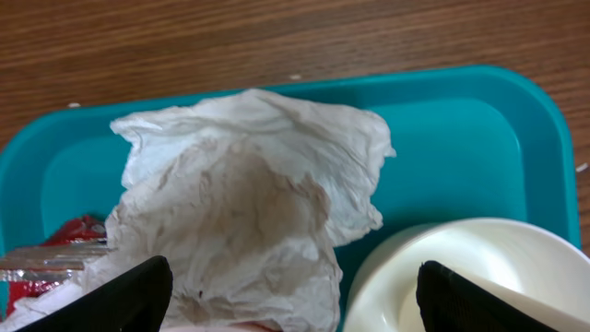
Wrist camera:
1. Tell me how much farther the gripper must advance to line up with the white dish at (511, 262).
Looks like 0.040 m.
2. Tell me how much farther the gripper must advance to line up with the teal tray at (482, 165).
Looks like 0.078 m.
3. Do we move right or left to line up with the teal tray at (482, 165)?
Right.
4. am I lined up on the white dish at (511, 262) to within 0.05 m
No
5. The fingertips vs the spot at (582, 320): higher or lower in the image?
In the image, the fingertips appear higher than the spot at (582, 320).
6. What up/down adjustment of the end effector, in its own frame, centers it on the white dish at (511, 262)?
You'd move 0.034 m down.
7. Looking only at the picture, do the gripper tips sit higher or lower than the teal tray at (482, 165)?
In the picture, the gripper tips appear lower than the teal tray at (482, 165).
